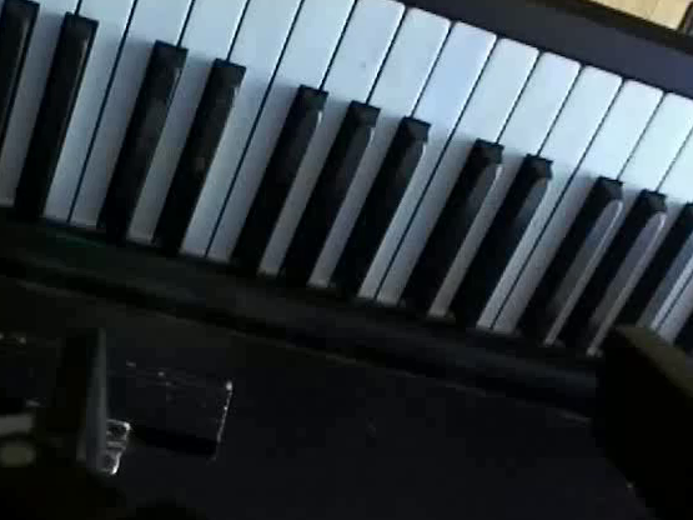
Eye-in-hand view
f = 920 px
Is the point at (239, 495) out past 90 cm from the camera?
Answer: No
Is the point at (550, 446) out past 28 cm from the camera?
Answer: Yes
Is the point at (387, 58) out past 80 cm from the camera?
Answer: No
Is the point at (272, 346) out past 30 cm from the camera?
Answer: Yes
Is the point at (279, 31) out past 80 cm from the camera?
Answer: No
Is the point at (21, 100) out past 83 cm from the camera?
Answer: No
